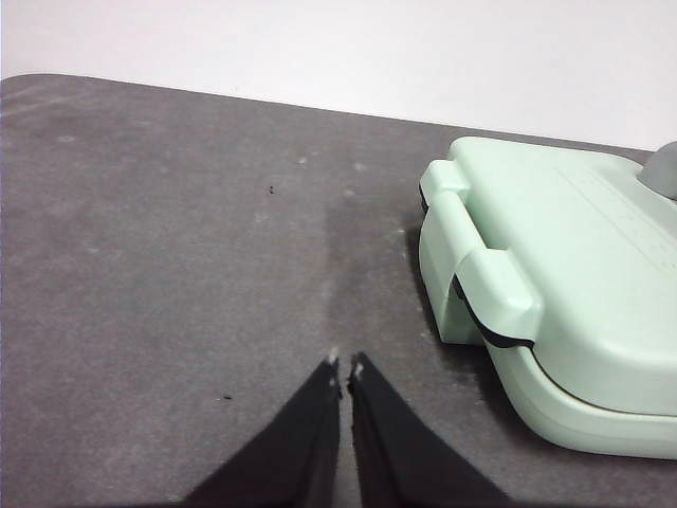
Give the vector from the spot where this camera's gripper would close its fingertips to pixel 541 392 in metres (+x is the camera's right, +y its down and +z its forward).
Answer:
(0.087, 0.033, 0.096)

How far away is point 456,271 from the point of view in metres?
0.272

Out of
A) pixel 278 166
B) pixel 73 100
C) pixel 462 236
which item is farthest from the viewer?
pixel 73 100

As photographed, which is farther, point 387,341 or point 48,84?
point 48,84

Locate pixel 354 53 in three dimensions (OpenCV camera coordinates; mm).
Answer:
(11, -274, 657)

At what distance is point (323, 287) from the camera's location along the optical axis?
0.343 m

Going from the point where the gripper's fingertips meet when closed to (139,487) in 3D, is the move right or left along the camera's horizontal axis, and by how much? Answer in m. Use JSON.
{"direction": "left", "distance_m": 0.090}

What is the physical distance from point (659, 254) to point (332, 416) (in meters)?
0.239

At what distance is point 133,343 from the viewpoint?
10.71 inches

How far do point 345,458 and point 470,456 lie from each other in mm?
64

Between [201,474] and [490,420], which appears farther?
[490,420]

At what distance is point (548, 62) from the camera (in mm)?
681

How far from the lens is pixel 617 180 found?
1.153 feet

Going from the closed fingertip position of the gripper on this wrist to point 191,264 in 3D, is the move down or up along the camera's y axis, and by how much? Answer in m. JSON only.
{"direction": "up", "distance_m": 0.023}

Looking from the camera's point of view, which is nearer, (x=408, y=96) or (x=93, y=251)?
(x=93, y=251)

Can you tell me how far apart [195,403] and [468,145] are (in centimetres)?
27.0

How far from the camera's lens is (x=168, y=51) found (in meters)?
0.639

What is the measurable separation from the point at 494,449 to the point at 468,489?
20.3cm

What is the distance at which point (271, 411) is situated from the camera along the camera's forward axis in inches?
9.79

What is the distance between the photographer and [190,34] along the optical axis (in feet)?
2.069

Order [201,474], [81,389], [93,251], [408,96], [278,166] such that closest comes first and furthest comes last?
[201,474] → [81,389] → [93,251] → [278,166] → [408,96]

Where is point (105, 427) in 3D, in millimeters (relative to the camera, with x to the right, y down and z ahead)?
(-114, 81, 228)

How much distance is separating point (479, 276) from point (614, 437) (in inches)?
3.66

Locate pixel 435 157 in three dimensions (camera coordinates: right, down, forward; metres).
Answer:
(0.110, -0.121, 0.598)

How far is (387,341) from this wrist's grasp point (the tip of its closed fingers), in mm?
186

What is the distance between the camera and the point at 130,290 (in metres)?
0.308

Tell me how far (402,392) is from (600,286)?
0.117 metres
